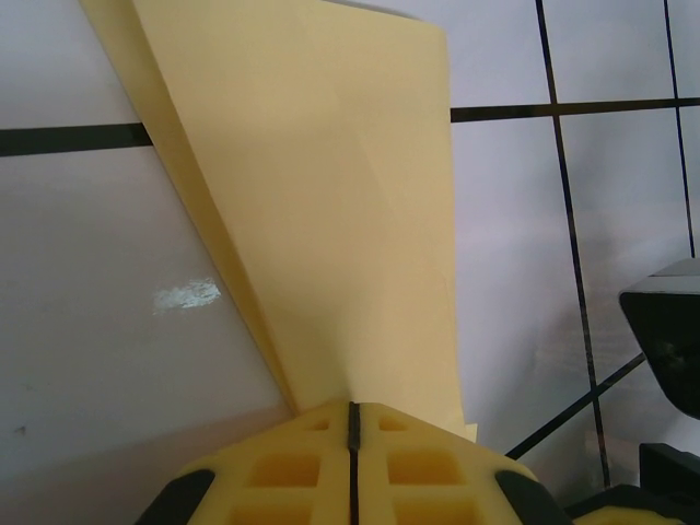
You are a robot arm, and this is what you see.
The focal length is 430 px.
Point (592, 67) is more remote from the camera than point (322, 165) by 0.07 m.
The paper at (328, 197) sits 0.09 m from the camera.
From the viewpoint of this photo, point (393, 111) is 0.10 m away.
